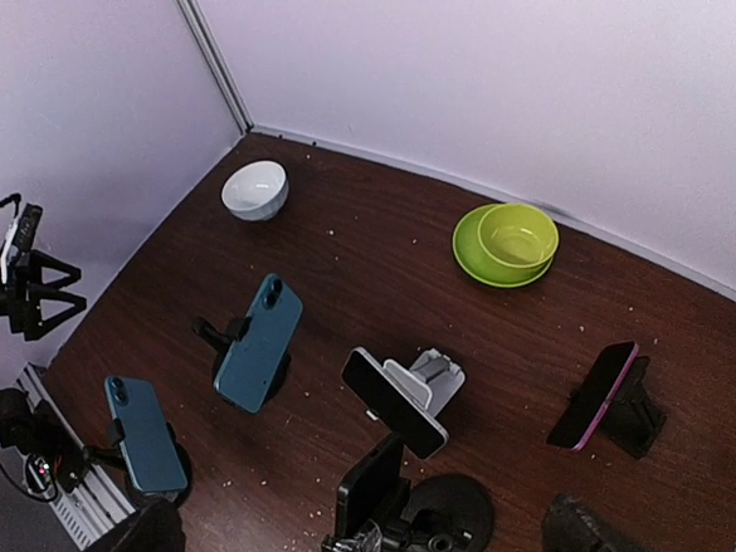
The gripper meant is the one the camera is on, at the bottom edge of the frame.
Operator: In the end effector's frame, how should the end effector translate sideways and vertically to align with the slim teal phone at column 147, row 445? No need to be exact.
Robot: Aligning the claw with the slim teal phone at column 147, row 445 in gripper coordinates takes 225mm left and 223mm down.
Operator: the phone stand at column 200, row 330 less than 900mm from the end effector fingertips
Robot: yes
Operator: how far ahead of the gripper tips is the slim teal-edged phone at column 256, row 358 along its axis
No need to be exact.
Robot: The axial distance from the jaws to the slim teal-edged phone at column 256, row 358 is 317mm.
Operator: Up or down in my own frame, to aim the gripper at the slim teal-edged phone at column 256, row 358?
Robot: In the gripper's frame, the vertical direction toward the slim teal-edged phone at column 256, row 358 is down.
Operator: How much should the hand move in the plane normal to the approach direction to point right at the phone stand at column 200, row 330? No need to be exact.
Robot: To center the phone stand at column 200, row 330 on the tool axis, the gripper moves 177mm left and 132mm down.
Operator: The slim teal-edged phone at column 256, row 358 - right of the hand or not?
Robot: no
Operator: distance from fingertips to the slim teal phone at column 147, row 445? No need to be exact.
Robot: The gap from the gripper tips to the slim teal phone at column 147, row 445 is around 402mm.
